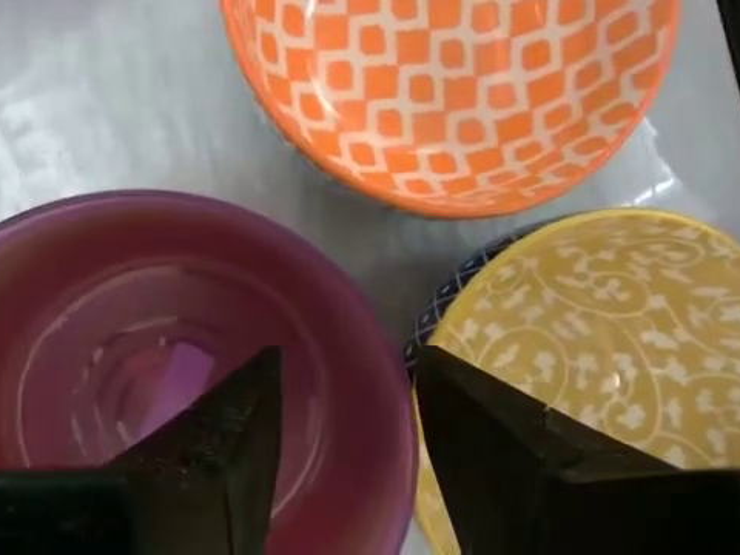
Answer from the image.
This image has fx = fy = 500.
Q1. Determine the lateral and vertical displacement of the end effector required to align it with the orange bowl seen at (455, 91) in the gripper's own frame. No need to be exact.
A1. 4 centimeters right and 6 centimeters up

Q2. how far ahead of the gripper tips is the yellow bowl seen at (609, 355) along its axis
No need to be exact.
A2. Around 7 centimeters

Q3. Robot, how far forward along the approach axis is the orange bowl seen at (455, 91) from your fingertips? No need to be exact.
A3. Around 9 centimeters

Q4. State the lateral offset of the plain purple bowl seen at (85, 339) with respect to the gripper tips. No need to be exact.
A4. 6 centimeters left

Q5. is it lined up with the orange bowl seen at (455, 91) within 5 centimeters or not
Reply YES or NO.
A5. NO

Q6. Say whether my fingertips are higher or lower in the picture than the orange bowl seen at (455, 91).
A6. Lower

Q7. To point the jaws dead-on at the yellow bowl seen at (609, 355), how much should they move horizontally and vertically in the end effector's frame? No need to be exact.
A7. 10 centimeters right and 3 centimeters down

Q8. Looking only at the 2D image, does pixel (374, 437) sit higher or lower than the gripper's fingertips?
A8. Lower

